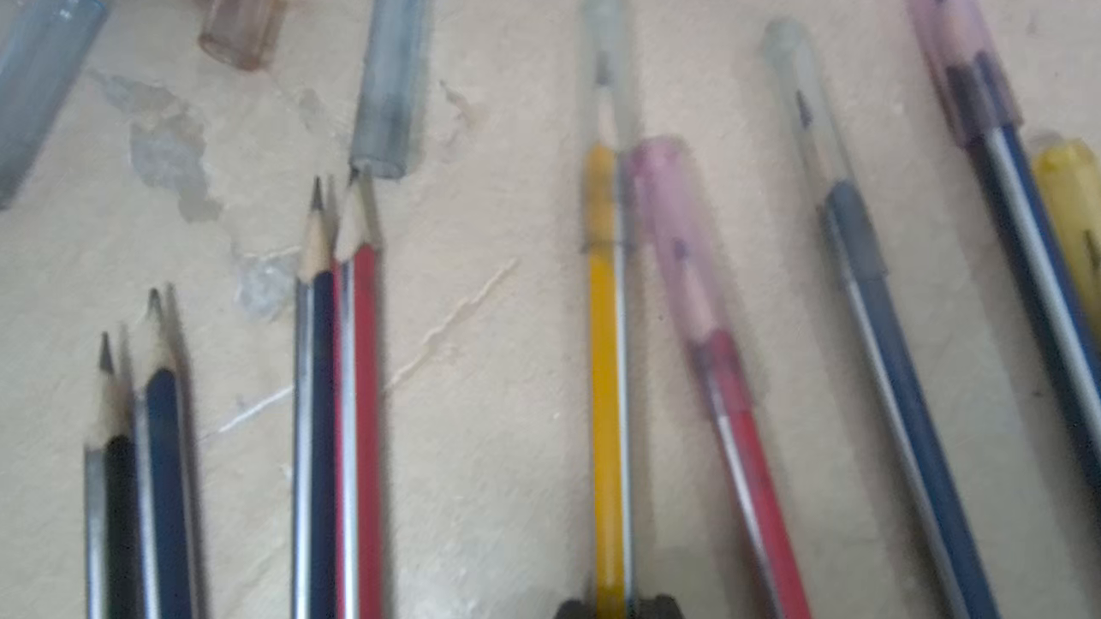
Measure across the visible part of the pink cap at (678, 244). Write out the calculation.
Actual size ≈ 3.8 cm
Edges: (649, 139), (706, 341)
Size in pixels = √((706 − 649)² + (341 − 139)²) = 210 px
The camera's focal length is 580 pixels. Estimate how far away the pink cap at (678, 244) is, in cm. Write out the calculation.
Depth = focal length × actual size ÷ size in pixels = 580 × 3.8 ÷ 210 = 10.5 cm
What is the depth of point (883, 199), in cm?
10.7
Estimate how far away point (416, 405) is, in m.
0.11
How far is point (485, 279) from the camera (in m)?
0.11
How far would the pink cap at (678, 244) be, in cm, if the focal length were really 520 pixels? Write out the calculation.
Depth = focal length × actual size ÷ size in pixels = 520 × 3.8 ÷ 210 = 9.4 cm
